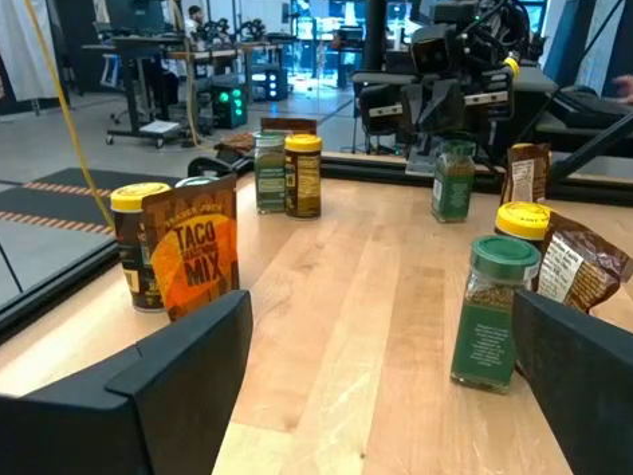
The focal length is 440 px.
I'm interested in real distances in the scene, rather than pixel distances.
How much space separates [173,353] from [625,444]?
7.6 centimetres

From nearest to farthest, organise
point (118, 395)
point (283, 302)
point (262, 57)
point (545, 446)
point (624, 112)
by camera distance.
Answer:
point (118, 395) → point (545, 446) → point (283, 302) → point (624, 112) → point (262, 57)

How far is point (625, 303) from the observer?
0.408 meters

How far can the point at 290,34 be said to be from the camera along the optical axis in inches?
196.22

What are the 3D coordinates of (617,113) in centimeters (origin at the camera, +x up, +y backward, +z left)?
(26.2, -87.5, -63.5)

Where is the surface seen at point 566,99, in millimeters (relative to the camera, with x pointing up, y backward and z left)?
(326, -990, -591)

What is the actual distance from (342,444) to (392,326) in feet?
0.434

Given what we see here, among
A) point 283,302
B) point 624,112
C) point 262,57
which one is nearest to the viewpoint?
point 283,302

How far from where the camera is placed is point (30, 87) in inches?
205.38

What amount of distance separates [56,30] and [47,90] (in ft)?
2.400

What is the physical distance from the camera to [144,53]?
155.09 inches

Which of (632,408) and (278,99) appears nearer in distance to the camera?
(632,408)

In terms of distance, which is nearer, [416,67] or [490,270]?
[490,270]

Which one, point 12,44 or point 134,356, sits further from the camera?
point 12,44

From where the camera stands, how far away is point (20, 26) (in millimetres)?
5051

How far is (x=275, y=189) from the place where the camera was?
1.982 ft

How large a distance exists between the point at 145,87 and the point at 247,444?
473.4 centimetres

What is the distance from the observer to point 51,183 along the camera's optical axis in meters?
3.218

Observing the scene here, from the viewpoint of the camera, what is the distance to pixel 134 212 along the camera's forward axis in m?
0.359

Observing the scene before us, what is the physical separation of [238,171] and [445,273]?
419 millimetres

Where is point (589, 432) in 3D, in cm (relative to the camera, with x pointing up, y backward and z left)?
(-3.6, -7.6, -5.0)

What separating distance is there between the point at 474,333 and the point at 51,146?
461.8 cm

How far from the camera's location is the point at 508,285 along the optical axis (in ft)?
0.881
